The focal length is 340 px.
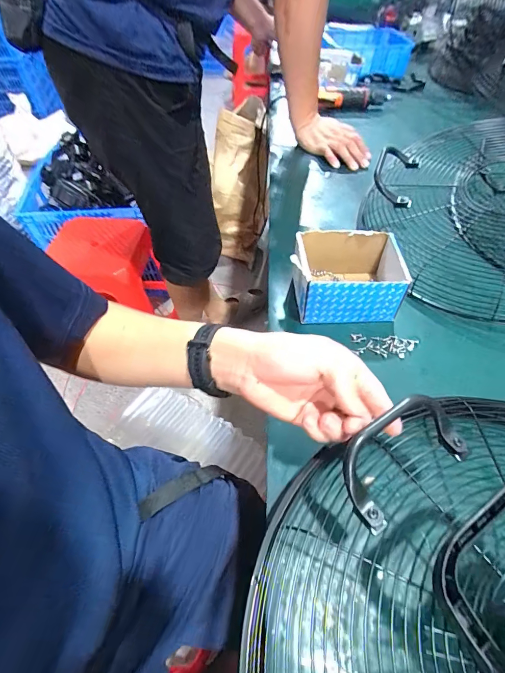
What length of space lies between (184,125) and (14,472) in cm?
68.4

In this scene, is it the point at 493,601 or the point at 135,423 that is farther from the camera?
the point at 135,423

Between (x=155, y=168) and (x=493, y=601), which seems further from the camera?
(x=155, y=168)

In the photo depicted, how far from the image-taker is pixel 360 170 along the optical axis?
0.728m

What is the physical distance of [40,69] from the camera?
222.0 centimetres

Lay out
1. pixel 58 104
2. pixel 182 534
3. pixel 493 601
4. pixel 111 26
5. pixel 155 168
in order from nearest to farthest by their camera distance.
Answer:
pixel 493 601, pixel 182 534, pixel 111 26, pixel 155 168, pixel 58 104

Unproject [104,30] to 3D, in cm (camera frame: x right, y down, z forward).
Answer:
(-22.0, -45.6, 59.8)

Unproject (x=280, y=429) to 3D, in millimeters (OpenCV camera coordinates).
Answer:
(31, 103, 364)

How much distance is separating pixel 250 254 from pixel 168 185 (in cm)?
90.4

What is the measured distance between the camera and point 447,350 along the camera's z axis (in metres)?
0.431

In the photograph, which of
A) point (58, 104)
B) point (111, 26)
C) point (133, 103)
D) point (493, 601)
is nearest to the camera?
point (493, 601)

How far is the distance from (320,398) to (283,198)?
48.3 centimetres

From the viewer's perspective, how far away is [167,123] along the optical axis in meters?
0.699

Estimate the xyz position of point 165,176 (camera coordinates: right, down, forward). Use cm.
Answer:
(-17.3, -31.8, 75.9)

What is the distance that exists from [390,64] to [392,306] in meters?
0.935

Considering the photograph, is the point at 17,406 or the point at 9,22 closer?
the point at 17,406

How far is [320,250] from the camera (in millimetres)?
502

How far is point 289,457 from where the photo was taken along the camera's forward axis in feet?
1.142

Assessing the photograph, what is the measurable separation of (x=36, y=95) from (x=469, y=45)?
7.698 feet

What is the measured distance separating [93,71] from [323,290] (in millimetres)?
542

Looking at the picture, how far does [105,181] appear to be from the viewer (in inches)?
59.89

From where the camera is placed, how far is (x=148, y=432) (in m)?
0.649

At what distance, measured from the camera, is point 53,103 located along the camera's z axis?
7.529 feet
